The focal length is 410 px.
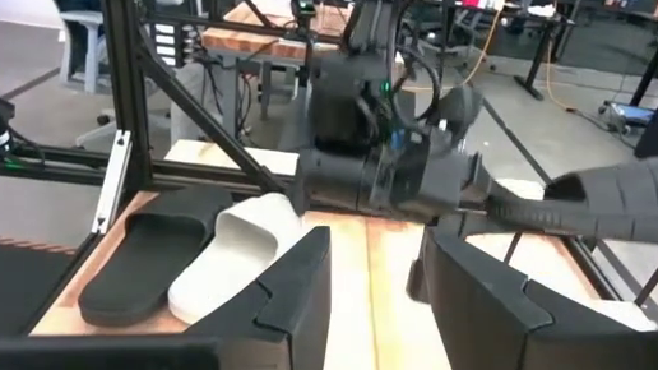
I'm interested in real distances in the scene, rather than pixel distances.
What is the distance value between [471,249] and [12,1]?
190.57 inches

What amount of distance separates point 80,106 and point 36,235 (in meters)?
1.279

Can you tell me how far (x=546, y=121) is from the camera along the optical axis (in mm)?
3646

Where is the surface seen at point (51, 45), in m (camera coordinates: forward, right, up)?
(3.562, -2.345, 1.183)

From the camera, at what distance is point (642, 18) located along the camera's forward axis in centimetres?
353.8

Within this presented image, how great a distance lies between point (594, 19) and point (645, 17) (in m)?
0.778

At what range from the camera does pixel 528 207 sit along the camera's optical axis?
33.3cm

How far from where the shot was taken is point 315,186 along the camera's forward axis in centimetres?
35.0

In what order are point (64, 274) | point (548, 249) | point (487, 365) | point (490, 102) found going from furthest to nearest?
point (490, 102) → point (548, 249) → point (64, 274) → point (487, 365)

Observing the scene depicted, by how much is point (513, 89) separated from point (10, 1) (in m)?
4.849

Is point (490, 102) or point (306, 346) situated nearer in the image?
point (306, 346)

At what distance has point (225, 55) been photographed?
5.231 feet

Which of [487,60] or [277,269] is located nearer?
[277,269]

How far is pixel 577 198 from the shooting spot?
341mm

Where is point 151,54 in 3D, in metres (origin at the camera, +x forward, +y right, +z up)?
(0.575, -0.244, 0.180)

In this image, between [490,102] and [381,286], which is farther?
[490,102]

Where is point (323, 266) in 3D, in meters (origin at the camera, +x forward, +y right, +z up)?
(0.086, -0.001, -0.016)

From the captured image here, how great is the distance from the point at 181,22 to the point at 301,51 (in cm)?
48.0

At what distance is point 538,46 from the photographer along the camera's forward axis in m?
4.388

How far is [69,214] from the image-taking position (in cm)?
182.6

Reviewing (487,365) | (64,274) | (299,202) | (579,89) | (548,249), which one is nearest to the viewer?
(487,365)

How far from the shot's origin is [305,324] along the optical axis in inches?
2.78

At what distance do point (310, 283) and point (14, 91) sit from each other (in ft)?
11.252
